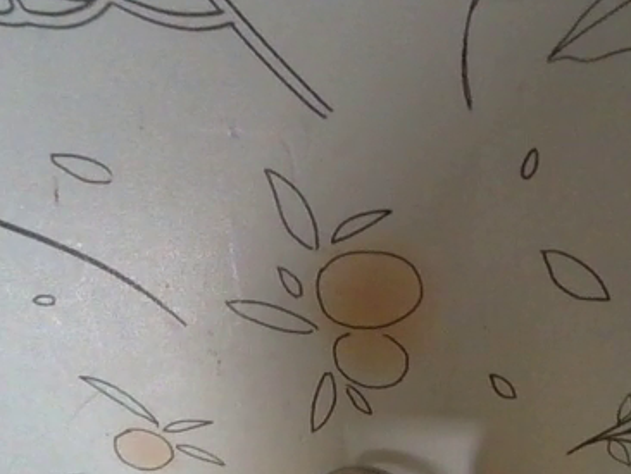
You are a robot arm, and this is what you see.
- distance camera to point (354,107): 0.072 metres
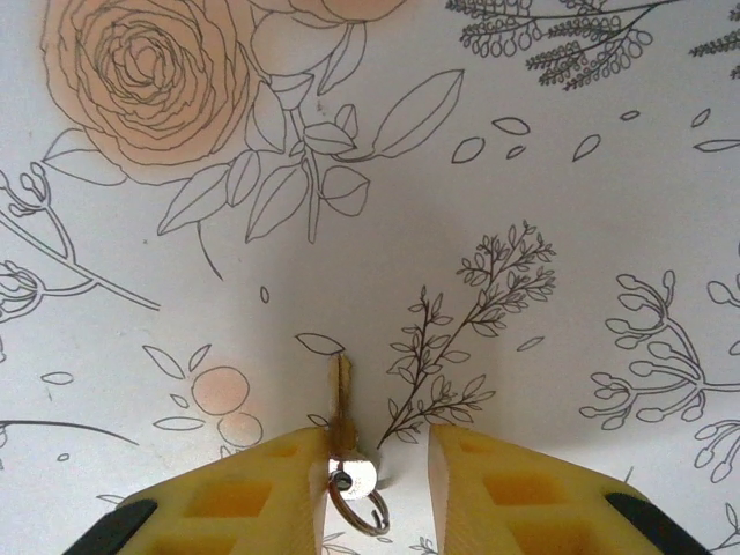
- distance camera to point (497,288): 0.088 metres
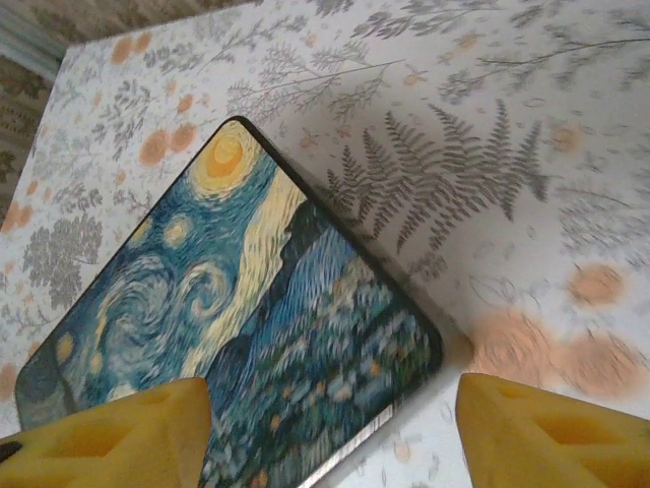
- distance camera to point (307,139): 0.308 metres
